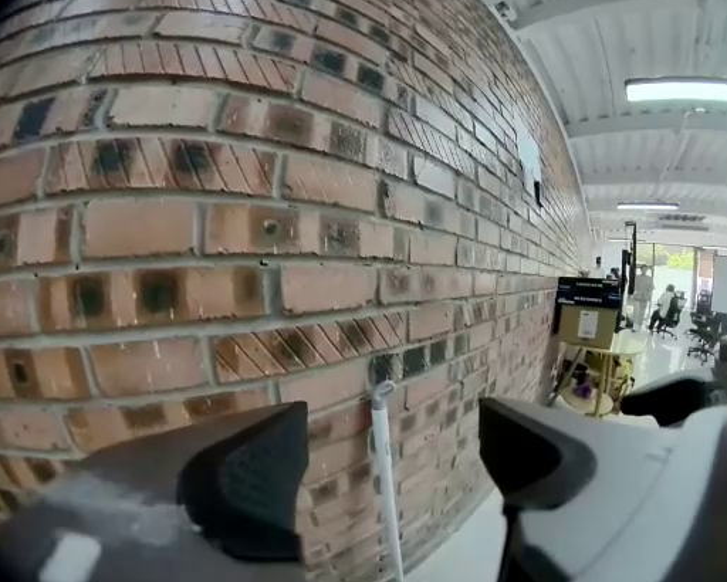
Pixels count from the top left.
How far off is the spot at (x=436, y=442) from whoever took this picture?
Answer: 387 millimeters
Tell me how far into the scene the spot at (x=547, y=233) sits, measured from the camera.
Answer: 734 millimeters
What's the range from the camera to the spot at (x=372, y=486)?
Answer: 299 millimeters
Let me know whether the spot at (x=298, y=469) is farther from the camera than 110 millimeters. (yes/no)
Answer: No
